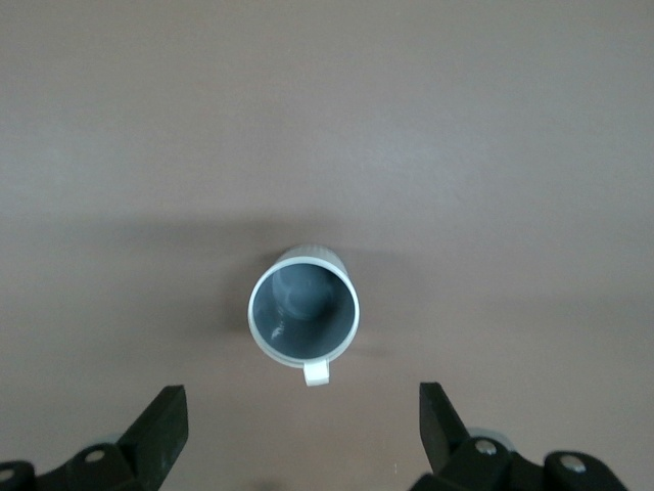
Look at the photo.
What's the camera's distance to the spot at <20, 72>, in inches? 13.8 inches.
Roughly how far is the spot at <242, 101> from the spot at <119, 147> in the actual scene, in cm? 12.2 centimeters.
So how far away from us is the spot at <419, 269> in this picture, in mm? 376 millimeters.
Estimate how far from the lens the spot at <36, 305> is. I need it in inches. 15.1 inches.
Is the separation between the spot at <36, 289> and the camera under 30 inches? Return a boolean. True
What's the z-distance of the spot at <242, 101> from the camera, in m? 0.355 meters.
